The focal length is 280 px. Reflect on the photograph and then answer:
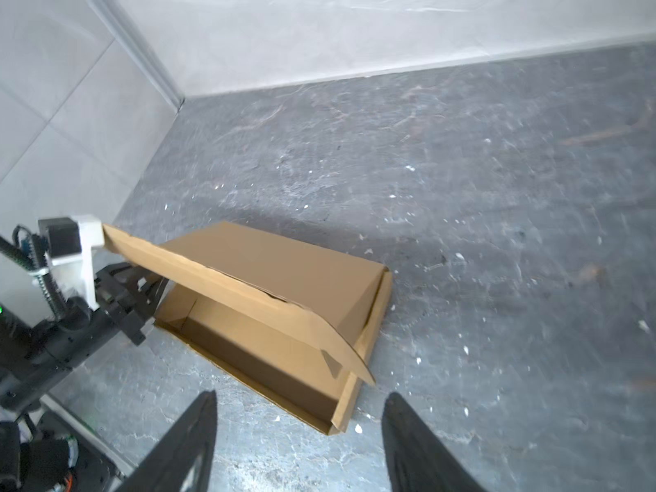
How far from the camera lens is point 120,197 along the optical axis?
680 mm

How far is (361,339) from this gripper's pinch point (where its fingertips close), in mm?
202

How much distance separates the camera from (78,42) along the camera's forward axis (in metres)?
0.557

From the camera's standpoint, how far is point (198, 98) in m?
0.721

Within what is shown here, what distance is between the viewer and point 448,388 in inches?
12.03

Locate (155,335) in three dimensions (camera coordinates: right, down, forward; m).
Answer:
(-0.288, 0.139, 0.431)

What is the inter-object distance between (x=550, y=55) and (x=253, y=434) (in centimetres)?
65.8

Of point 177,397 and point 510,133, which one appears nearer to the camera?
point 177,397

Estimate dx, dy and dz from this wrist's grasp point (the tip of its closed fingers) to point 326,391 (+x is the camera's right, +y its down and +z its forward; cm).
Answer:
(0.8, 11.2, 23.5)

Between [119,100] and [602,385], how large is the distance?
98.0 cm

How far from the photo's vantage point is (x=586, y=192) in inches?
14.05

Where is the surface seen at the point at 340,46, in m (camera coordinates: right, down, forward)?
(0.022, -0.373, 0.557)

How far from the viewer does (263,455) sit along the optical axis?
1.045ft

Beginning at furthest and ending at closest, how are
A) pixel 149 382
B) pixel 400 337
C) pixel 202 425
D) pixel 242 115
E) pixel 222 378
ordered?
pixel 242 115 → pixel 149 382 → pixel 222 378 → pixel 400 337 → pixel 202 425

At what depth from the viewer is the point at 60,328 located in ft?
0.846

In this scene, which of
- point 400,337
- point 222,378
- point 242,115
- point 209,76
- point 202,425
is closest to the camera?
point 202,425

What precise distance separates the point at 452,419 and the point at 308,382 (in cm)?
15.7

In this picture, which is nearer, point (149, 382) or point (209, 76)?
point (149, 382)

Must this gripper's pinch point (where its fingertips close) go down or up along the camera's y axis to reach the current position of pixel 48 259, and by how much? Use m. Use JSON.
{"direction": "up", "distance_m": 0.039}

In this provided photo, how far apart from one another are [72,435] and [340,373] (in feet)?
1.393

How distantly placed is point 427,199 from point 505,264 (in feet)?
0.400

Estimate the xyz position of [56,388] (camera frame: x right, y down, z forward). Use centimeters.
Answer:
(-48.1, 23.7, 43.8)

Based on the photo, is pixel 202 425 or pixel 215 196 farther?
pixel 215 196

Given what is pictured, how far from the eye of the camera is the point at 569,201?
358 millimetres

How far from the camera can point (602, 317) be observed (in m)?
0.302

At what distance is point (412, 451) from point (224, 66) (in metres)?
0.802

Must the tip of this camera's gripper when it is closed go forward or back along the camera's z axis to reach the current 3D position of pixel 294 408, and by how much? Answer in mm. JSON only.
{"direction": "forward", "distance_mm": 219}
